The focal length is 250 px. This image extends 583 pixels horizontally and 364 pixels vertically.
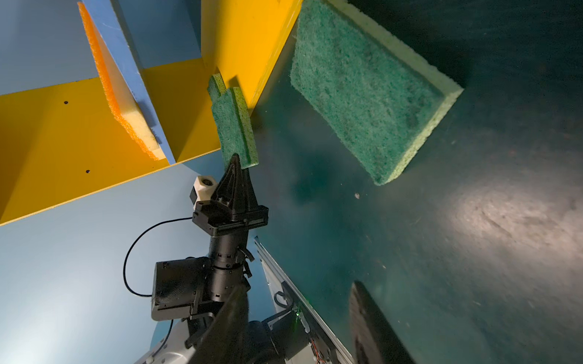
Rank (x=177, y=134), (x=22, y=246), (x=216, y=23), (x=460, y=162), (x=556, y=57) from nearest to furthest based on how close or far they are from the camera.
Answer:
(x=556, y=57) → (x=460, y=162) → (x=216, y=23) → (x=177, y=134) → (x=22, y=246)

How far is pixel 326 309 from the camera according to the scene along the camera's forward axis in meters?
0.41

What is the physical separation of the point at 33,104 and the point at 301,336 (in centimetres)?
62.5

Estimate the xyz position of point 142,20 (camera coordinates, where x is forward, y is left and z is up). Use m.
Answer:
(0.570, 0.361, 0.367)

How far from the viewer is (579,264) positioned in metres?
0.10

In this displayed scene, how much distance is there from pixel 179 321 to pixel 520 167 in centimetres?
45.0

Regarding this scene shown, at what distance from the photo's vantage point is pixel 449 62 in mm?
115

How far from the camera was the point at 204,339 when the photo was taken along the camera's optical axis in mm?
73

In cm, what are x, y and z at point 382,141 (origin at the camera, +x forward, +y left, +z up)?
(14.5, -5.4, 2.3)

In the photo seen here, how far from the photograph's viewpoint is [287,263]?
53.1 cm

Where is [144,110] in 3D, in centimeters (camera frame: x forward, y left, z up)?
(25.2, 15.2, 7.0)

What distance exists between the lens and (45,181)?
42.5 centimetres

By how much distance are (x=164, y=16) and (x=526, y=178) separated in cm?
74.6

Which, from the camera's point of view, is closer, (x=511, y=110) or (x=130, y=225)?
(x=511, y=110)

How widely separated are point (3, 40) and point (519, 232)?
83.1cm

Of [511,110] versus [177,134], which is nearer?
[511,110]

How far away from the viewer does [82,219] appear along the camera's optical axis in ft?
1.97

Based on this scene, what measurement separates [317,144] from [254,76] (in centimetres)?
12.9

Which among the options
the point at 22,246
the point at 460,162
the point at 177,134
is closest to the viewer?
the point at 460,162

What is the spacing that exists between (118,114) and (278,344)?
44.1cm

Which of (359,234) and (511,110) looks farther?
(359,234)

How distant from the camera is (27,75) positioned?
20.00 inches

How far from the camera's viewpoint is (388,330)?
0.07 meters
